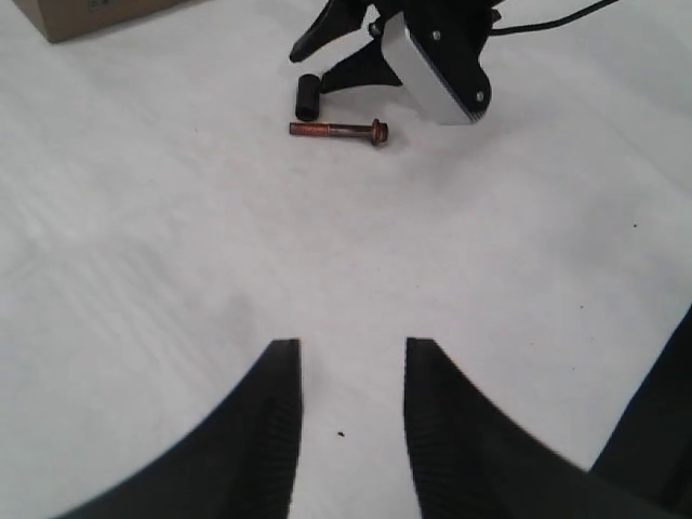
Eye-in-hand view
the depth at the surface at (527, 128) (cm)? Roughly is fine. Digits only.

44

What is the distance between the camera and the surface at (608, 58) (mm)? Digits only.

516

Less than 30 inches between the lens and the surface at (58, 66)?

Yes.

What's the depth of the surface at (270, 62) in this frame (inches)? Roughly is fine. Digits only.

16

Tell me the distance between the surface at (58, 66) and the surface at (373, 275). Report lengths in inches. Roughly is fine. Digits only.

10

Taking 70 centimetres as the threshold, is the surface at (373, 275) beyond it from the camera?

No.

